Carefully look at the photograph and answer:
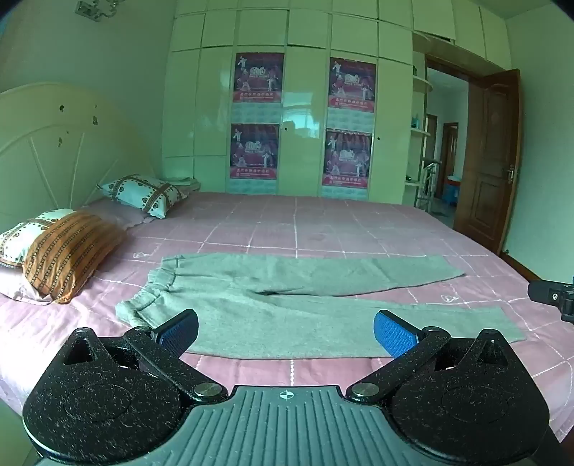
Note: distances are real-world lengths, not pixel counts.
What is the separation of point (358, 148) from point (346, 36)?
0.970 meters

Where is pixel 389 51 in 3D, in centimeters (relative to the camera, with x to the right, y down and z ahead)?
(83.6, -161.8, 163.0)

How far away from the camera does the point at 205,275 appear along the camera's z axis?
24.52 inches

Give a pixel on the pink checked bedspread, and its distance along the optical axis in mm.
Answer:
[287, 222], 1086 mm

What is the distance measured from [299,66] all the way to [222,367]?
6.819 feet

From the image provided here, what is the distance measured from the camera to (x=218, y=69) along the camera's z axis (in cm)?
169.4

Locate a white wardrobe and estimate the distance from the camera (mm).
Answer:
(287, 108), 1851 mm

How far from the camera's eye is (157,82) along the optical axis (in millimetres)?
1572

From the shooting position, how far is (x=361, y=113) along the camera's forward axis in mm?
1870

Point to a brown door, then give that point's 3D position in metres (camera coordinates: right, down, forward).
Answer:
(488, 161), at (2.107, -0.918, 2.117)

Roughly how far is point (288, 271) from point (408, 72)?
2088 millimetres

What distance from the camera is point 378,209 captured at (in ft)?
4.651

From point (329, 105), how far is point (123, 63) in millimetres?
1509

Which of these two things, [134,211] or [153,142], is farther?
[153,142]

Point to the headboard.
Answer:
[54,143]

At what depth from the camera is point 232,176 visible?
2.053m

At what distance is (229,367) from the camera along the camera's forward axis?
372 mm

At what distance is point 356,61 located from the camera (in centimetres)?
168.3

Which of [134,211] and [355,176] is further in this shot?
[355,176]

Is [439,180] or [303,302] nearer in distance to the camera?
[303,302]

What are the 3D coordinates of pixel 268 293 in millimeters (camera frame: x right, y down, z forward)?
(-41, 96, 586)
